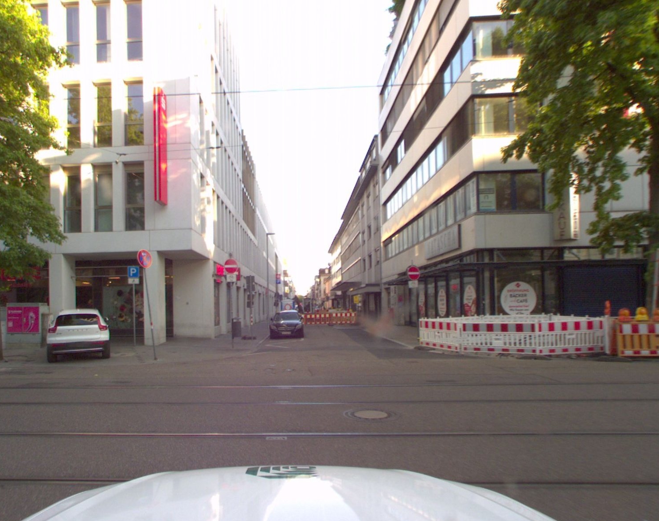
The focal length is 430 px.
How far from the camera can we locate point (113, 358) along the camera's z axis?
13107 mm

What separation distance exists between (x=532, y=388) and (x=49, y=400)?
845 centimetres

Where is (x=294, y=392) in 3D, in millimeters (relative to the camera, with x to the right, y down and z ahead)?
(-664, 2338, 7493)

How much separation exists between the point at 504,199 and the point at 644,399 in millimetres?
17732

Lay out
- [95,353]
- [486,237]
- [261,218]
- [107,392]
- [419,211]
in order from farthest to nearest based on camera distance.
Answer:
[261,218] → [419,211] → [486,237] → [95,353] → [107,392]

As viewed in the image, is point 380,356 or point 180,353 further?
point 180,353

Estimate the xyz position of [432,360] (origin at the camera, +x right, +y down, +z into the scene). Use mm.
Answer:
(2825, 2810, 12399)

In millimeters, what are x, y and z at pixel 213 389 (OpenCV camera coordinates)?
(-2222, 2402, 7746)

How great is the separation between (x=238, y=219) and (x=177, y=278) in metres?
10.9

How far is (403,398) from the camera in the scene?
23.4 feet

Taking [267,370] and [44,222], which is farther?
[44,222]

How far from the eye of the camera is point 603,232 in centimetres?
1504

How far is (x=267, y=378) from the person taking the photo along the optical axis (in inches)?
361

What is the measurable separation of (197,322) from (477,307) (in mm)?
12604

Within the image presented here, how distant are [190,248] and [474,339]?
11292mm

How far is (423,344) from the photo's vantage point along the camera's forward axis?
1590cm

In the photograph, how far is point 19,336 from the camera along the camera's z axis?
1541cm

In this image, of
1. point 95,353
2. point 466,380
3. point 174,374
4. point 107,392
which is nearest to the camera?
point 107,392

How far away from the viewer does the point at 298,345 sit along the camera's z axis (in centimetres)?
1770

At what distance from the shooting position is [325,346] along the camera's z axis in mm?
16567

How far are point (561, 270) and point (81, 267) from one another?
19693 millimetres

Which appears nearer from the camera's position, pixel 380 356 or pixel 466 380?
pixel 466 380

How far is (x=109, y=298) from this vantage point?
20021mm
